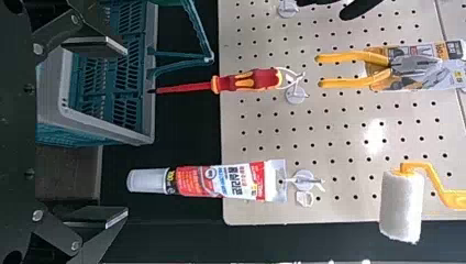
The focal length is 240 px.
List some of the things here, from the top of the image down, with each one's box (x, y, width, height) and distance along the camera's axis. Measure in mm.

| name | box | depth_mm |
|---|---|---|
| white pegboard | [219, 0, 247, 224] | 399 |
| teal plastic basket | [36, 0, 178, 147] | 438 |
| yellow handled pliers | [315, 51, 126, 37] | 322 |
| white plastic hook | [277, 67, 32, 38] | 420 |
| red screwdriver | [148, 68, 134, 27] | 332 |
| silicone sealant tube | [126, 160, 161, 42] | 303 |
| white plastic hook | [285, 169, 40, 24] | 389 |

